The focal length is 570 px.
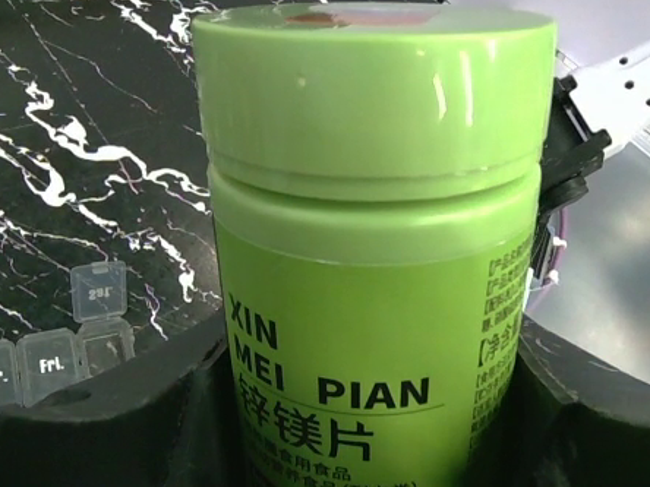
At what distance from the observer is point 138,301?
0.375 meters

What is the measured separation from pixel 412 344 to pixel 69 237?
1.133 feet

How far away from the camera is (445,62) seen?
0.194ft

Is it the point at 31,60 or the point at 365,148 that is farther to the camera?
the point at 31,60

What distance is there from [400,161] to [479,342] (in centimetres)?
3.2

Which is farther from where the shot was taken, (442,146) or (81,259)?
(81,259)

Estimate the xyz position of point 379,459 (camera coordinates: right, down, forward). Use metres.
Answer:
(0.008, 0.032, 0.084)

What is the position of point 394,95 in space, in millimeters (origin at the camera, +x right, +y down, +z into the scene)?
(7, -16, 60)

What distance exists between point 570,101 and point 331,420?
0.365m

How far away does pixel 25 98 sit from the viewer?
400mm

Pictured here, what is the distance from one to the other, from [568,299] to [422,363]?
497mm

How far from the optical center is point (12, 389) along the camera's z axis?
311mm

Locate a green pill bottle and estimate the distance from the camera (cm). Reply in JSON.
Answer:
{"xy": [376, 274], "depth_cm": 7.0}

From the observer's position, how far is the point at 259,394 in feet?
0.290

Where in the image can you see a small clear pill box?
(44, 354)

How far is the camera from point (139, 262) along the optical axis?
385mm

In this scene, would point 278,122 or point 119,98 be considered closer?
point 278,122

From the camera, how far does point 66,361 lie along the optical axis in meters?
0.326

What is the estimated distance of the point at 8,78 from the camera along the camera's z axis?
0.400 meters
